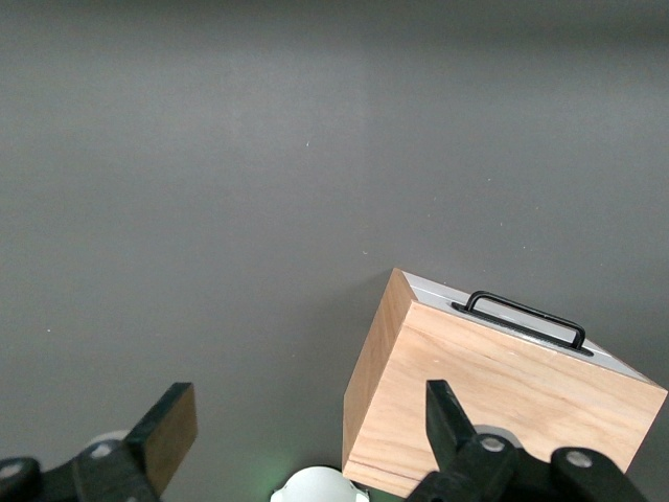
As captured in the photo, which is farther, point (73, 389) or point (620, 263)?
point (73, 389)

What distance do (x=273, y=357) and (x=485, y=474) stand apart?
2.206 ft

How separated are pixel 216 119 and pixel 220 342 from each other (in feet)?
1.27

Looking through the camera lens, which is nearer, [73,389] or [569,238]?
[569,238]

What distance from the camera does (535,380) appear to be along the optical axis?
50.5cm

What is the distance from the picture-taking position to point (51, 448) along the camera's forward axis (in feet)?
2.57

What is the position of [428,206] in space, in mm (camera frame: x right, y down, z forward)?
(152, -83, 683)

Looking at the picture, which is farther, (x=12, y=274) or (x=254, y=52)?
(x=12, y=274)

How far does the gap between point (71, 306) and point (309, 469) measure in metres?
0.53

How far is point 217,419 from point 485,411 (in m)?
0.49

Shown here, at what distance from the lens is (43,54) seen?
2.173ft

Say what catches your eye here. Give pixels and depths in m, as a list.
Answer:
- box (501, 403): 0.512 m

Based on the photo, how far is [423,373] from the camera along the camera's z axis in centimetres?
50.8

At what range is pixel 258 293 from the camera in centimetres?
71.7

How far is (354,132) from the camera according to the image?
66.7cm

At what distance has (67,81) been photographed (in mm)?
668

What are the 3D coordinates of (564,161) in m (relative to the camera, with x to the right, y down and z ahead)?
(0.375, -0.155, 0.664)

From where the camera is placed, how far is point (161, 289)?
721 millimetres
